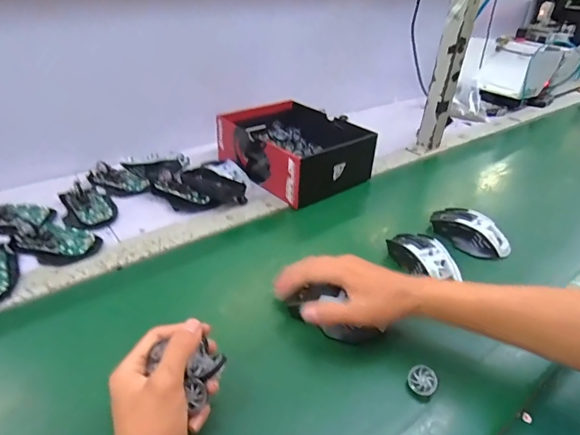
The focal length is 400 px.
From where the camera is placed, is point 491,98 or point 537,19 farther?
point 537,19

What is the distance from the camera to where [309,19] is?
3.163 feet

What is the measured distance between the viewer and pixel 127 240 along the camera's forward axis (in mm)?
553

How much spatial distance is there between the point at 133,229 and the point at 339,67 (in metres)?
0.746

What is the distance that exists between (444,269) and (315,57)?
753 millimetres

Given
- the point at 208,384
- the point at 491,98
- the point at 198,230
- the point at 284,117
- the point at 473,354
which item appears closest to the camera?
the point at 208,384

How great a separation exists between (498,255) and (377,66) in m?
0.684

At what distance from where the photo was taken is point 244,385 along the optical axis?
1.243ft

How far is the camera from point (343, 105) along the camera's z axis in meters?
1.166

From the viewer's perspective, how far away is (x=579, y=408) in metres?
0.373

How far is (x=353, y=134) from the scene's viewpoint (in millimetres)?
731

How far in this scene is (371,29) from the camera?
98.7cm

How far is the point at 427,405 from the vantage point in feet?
1.230

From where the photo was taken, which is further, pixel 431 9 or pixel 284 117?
pixel 431 9

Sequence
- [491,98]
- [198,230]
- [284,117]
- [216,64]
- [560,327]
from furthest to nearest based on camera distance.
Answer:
[491,98] > [216,64] > [284,117] > [198,230] > [560,327]

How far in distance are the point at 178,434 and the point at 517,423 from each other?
298 mm

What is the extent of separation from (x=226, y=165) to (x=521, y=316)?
0.491m

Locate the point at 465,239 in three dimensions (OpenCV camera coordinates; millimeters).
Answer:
(250, 31, 569)

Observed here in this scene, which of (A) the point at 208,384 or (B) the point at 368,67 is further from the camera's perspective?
(B) the point at 368,67

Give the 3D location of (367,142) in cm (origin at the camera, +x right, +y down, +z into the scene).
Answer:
(13.1, -12.8, 68.1)

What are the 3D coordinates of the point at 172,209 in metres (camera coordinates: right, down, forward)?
(-0.183, -0.013, 0.623)

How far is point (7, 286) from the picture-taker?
46.8cm

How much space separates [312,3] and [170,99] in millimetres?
415
